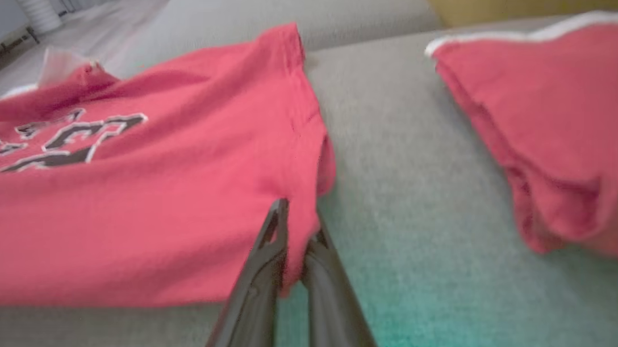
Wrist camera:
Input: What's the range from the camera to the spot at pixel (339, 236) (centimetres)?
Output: About 12.0 centimetres.
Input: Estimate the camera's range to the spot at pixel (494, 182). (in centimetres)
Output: About 13.3 centimetres.
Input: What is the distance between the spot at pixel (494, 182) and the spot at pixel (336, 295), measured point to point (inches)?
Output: About 4.3 inches.
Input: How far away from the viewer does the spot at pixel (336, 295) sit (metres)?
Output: About 0.062 metres.
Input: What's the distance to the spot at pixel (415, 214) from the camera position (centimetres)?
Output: About 12.4 centimetres.
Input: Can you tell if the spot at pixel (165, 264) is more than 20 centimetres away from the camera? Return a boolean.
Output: False
